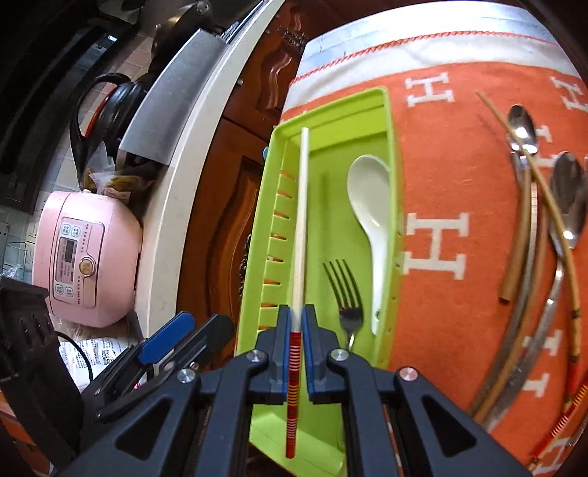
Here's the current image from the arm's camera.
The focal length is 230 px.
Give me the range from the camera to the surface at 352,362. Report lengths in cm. 7.5 centimetres
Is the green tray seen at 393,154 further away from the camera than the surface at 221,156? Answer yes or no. no
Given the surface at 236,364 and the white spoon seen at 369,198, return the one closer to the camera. the surface at 236,364
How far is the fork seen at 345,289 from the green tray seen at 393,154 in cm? 10.3 centimetres
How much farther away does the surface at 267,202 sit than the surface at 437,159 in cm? 5.9 centimetres
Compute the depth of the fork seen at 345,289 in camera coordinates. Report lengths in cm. 16.8 centimetres
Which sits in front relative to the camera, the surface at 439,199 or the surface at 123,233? the surface at 439,199
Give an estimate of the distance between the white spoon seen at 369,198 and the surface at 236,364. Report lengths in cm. 13.6 centimetres
